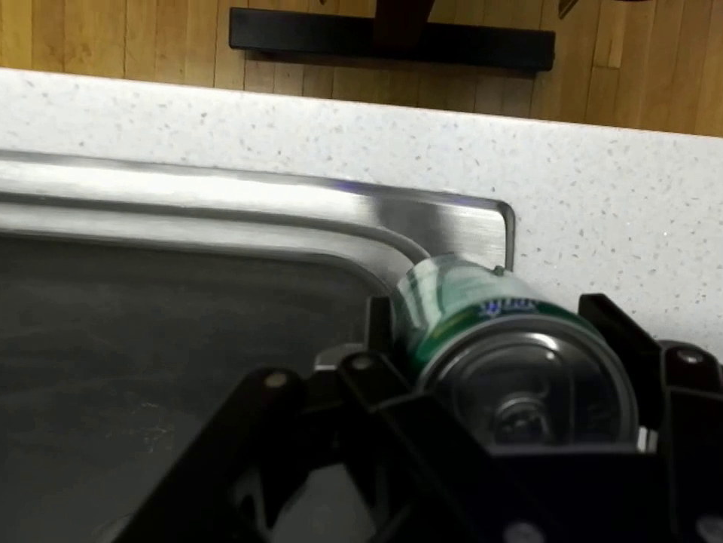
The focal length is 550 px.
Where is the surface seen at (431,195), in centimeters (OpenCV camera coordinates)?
(3.7, -4.0, 29.1)

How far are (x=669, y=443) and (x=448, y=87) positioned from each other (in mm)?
1057

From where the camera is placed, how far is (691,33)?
106.4cm

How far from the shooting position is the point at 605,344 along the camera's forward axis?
0.132 m

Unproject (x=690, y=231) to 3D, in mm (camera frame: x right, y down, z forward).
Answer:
(181, -22, 296)

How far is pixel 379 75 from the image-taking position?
1.058 meters

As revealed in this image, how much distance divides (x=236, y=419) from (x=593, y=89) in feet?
3.775

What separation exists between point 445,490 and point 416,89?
106.2 cm

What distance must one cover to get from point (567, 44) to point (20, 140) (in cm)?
103.7

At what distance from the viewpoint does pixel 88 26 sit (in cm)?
104.1

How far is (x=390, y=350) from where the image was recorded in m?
0.137

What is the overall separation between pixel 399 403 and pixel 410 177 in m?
0.204

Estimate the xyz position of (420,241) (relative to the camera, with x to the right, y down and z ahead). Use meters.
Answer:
(0.031, -0.016, 0.289)

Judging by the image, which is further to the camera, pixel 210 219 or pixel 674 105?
pixel 674 105

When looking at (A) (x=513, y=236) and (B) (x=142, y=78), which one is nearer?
(A) (x=513, y=236)

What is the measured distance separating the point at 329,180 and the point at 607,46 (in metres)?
1.001

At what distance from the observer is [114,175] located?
0.280 metres

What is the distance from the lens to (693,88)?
1.080m

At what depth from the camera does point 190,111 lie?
281 millimetres

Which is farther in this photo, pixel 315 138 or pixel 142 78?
pixel 142 78

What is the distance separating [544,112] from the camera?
3.539 feet
